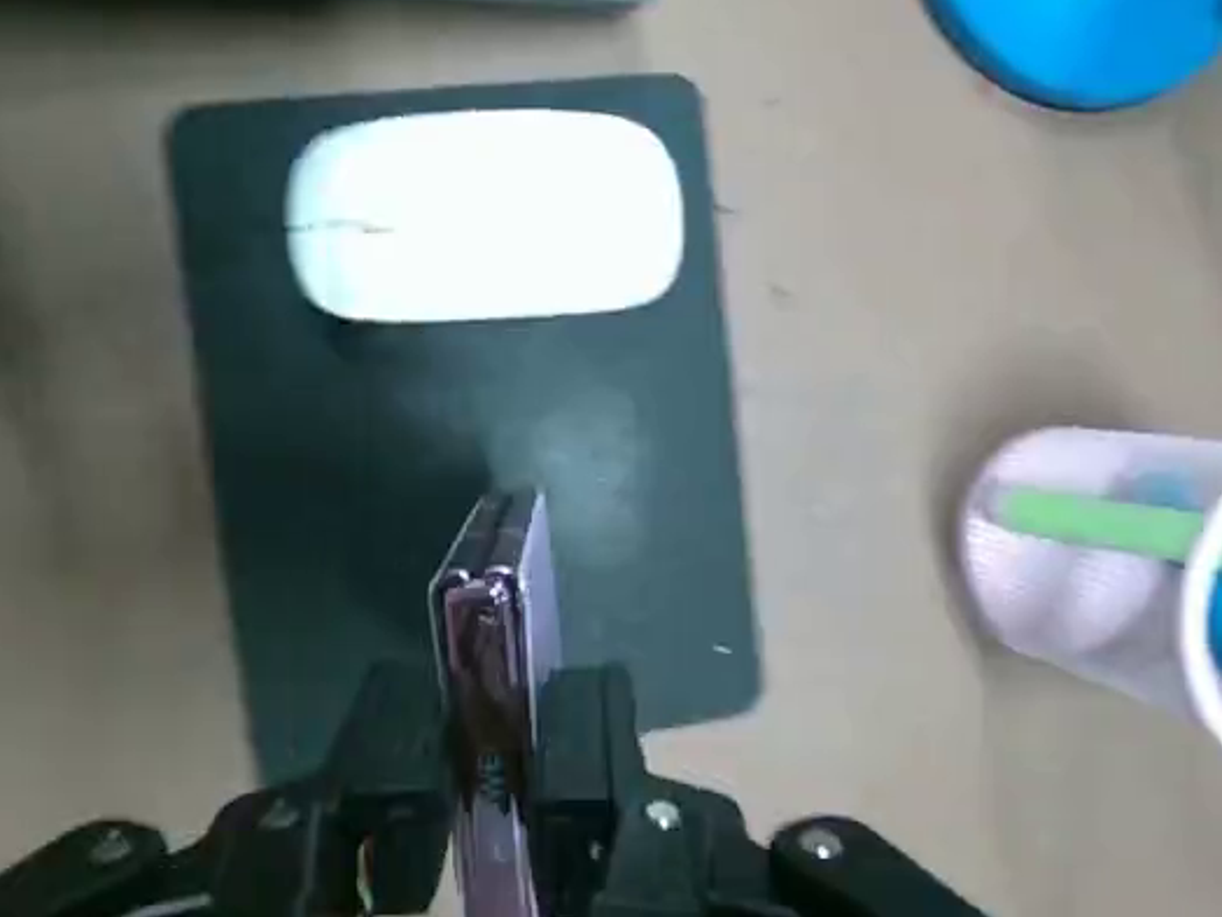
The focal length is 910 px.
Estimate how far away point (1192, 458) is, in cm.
25.5
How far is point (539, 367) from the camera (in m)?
0.280
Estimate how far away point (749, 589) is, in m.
0.295
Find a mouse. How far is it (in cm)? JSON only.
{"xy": [488, 215], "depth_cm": 24.9}
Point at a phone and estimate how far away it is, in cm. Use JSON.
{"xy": [497, 600], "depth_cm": 12.9}
